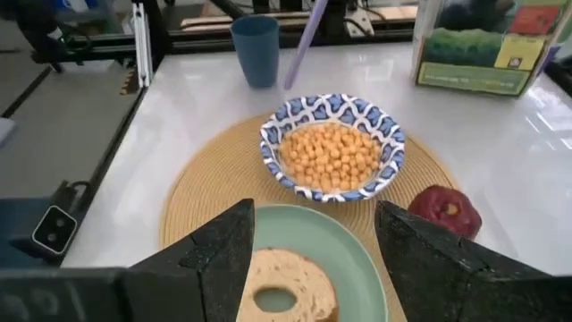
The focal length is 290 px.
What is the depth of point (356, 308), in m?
0.263
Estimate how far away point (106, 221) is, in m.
0.353
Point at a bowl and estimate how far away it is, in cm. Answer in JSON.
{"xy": [342, 108], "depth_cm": 41.7}
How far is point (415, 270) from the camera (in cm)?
7.8
